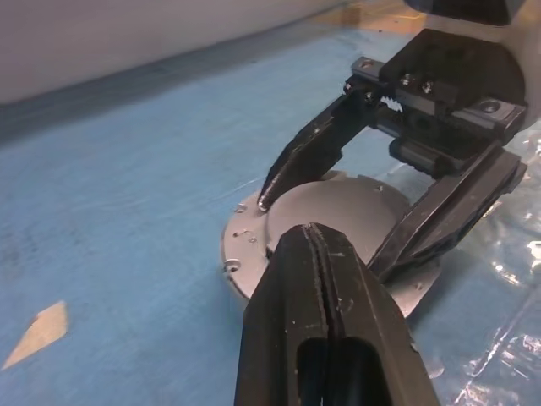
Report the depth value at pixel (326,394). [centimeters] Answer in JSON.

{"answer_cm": 6.4}

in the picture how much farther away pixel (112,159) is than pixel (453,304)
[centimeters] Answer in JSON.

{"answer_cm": 16.0}

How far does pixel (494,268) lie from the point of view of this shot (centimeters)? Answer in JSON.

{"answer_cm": 18.4}

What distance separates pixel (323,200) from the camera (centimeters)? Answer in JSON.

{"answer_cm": 16.7}

